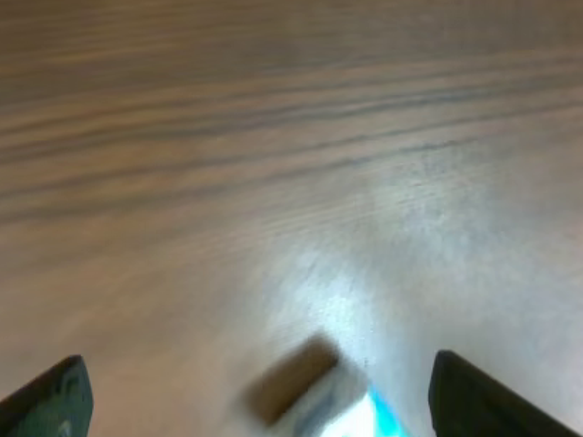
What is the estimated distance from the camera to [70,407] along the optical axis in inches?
3.26

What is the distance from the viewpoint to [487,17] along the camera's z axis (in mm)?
188

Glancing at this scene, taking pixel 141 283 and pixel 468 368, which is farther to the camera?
pixel 141 283

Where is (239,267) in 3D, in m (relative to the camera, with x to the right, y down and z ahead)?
(-0.021, 0.019, 0.180)

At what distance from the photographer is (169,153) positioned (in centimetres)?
15.3

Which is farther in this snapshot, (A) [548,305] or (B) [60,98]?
(A) [548,305]

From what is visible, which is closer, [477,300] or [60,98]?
[60,98]

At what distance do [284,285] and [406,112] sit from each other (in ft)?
0.282

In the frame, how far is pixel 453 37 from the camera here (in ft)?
0.606

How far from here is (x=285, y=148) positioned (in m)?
0.171

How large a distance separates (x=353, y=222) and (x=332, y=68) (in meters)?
0.063

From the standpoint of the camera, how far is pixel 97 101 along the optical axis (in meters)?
0.139

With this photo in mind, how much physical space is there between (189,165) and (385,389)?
0.160 m

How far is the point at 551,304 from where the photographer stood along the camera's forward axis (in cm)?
27.6

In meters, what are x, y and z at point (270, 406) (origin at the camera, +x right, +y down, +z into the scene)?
(-0.010, 0.087, 0.213)

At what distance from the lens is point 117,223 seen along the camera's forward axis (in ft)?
0.505

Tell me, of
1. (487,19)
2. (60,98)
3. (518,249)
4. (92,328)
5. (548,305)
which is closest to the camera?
(60,98)

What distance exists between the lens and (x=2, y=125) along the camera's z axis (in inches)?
5.12

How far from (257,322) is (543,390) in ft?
0.728

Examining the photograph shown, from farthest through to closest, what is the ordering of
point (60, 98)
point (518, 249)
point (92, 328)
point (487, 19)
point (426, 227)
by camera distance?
point (518, 249) → point (426, 227) → point (487, 19) → point (92, 328) → point (60, 98)

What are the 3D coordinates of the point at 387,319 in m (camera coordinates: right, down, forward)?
(0.046, 0.049, 0.224)

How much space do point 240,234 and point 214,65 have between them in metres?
0.062

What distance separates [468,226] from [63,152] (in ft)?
0.588
